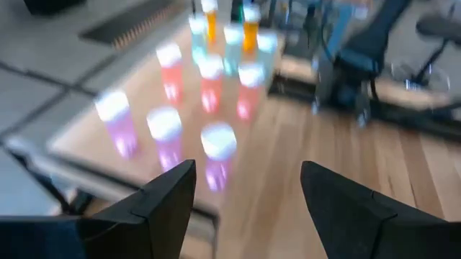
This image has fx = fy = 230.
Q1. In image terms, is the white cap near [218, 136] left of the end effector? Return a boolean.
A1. true

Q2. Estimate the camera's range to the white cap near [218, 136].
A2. 0.192 m

